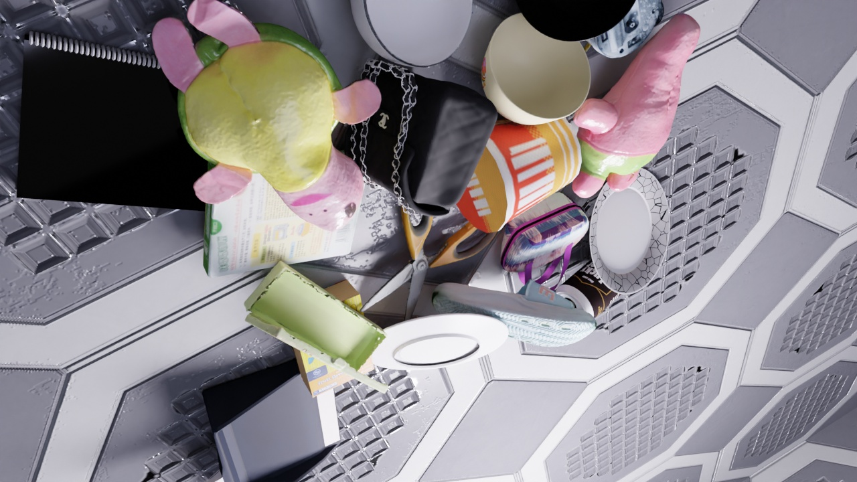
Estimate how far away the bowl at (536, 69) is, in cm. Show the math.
Endpoints: (520, 13), (520, 124)
Actual span ≈ 12.0 cm
Span in pixels = 124 - 13 = 111 px
Focal length ≈ 610 px
Depth = focal length · actual span / span in pixels = 610 · 12.0 / 111 = 65.9 cm
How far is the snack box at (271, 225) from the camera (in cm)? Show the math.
Endpoints: (204, 233), (358, 207)
Actual span ≈ 16.7 cm
Span in pixels = √((358 - 204)² + (233 - 207)²) = 156 px
Depth = focal length · actual span / span in pixels = 610 · 16.7 / 156 = 65.3 cm
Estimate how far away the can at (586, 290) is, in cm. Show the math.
Endpoints: (571, 275), (603, 312)
Actual span ≈ 7.5 cm
Span in pixels = √((603 - 571)² + (312 - 275)²) = 49 px
Depth = focal length · actual span / span in pixels = 610 · 7.5 / 49 = 93.4 cm
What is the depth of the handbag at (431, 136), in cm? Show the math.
Endpoints: (362, 75), (492, 132)
Actual span ≈ 13.4 cm
Span in pixels = √((492 - 362)² + (132 - 75)²) = 142 px
Depth = focal length · actual span / span in pixels = 610 · 13.4 / 142 = 57.6 cm
